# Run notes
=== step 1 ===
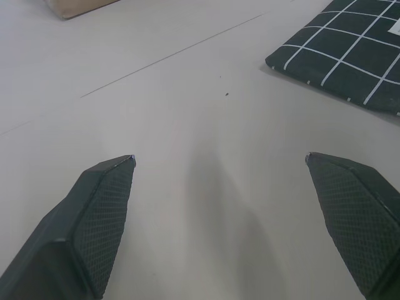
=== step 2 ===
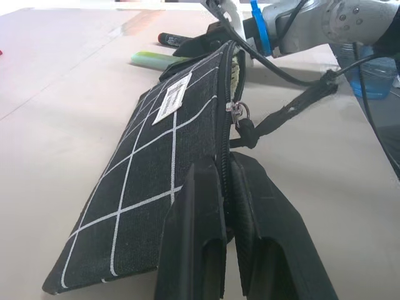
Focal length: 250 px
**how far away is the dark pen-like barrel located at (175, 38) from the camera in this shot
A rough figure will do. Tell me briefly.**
It's about 39 centimeters away.

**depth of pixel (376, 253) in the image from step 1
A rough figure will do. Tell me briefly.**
Approximately 6 centimeters.

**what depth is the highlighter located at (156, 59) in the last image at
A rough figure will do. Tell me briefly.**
36 centimeters or so.

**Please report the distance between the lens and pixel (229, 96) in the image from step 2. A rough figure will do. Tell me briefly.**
I'd estimate 12 centimeters.

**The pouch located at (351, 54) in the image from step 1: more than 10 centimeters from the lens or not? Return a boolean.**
True

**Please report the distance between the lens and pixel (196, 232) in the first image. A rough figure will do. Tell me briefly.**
13 centimeters from the camera.

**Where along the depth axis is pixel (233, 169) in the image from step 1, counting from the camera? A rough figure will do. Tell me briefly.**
Roughly 15 centimeters from the viewpoint.

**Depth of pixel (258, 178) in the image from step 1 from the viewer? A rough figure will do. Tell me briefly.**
Depth: 14 centimeters.

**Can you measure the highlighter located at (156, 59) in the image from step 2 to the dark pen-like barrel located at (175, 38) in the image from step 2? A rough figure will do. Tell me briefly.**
That's roughly 7 centimeters.

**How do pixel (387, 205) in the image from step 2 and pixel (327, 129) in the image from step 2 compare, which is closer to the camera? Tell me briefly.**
Pixel (387, 205) in the image from step 2, it seems.

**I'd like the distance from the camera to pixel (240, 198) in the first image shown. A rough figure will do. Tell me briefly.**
14 centimeters.

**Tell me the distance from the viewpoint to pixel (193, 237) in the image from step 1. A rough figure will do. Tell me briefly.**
12 centimeters or so.

